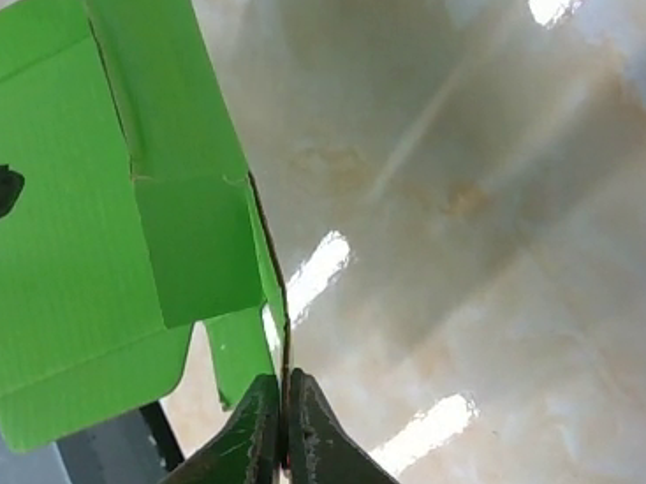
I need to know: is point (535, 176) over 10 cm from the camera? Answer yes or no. yes
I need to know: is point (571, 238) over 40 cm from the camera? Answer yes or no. no
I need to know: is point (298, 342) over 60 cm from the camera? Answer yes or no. no
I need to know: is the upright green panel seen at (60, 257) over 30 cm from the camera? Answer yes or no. no
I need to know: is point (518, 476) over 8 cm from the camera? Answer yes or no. yes
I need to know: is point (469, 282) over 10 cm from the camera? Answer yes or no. yes
